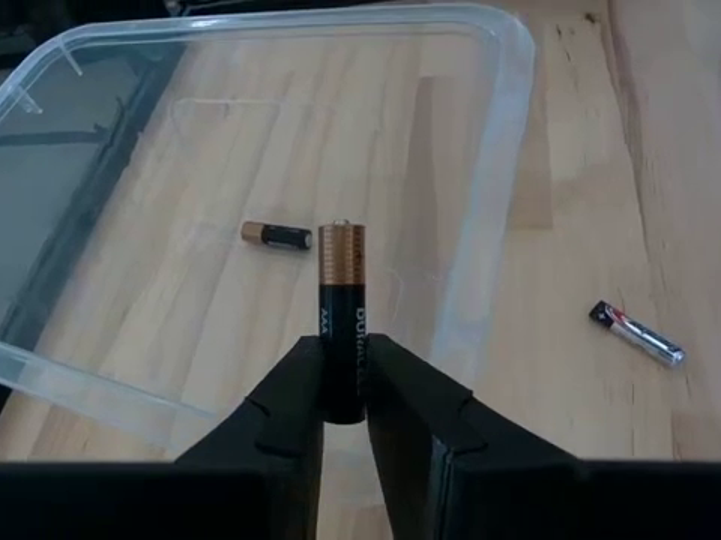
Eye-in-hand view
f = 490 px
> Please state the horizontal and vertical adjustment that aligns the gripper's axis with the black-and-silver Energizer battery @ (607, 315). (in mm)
right 155, then down 51
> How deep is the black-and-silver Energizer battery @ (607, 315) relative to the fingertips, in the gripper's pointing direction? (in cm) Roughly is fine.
13
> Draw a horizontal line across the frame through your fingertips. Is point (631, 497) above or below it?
below
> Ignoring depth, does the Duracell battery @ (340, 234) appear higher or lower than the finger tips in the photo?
higher
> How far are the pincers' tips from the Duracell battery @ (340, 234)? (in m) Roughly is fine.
0.03
